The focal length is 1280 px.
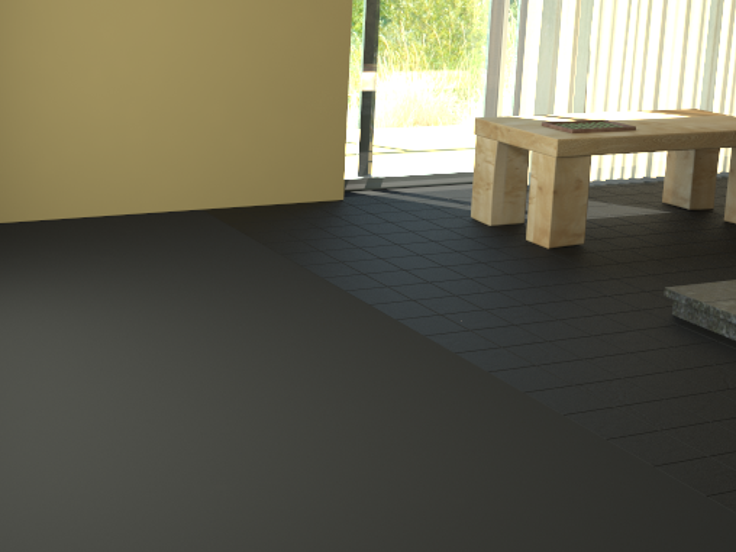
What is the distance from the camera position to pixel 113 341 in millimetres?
3453

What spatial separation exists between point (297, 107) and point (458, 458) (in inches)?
101

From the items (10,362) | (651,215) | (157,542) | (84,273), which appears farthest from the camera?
(651,215)

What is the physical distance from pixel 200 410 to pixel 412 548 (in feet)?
2.52

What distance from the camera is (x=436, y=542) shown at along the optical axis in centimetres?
247

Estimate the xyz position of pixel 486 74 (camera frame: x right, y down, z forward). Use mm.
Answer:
(523, -896, 5735)

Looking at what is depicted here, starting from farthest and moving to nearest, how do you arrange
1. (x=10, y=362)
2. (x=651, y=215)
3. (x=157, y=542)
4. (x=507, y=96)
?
1. (x=507, y=96)
2. (x=651, y=215)
3. (x=10, y=362)
4. (x=157, y=542)

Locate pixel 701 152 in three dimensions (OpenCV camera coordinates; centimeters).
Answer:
(137, -51, 543)

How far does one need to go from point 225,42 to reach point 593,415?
2393 mm

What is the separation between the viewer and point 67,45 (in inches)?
181

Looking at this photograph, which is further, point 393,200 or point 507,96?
point 507,96

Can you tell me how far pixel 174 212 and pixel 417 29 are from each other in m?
1.37

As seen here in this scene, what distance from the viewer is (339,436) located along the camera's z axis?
115 inches

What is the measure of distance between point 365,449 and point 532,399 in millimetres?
554

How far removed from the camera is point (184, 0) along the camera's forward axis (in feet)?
15.7

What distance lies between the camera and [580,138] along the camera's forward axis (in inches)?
183

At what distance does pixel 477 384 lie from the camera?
130 inches

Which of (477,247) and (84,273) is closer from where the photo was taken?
(84,273)

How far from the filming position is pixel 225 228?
4.76m

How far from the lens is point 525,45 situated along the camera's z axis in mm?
5552

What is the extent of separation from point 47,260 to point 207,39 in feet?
3.85

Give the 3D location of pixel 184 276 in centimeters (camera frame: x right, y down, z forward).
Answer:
(-59, 0, 411)
